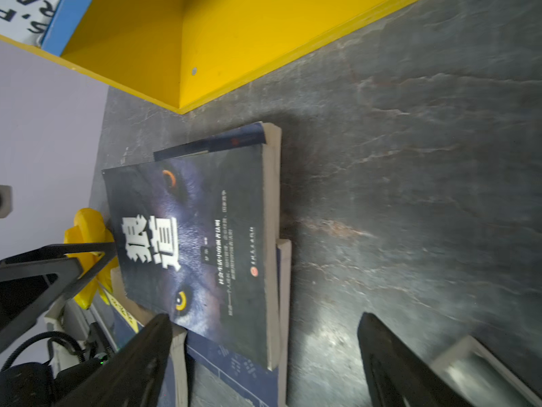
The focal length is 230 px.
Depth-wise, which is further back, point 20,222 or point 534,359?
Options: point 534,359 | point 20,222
point 20,222
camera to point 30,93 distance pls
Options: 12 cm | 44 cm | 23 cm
44 cm
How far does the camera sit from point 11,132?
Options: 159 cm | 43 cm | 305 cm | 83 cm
43 cm
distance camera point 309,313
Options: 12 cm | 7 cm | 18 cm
18 cm
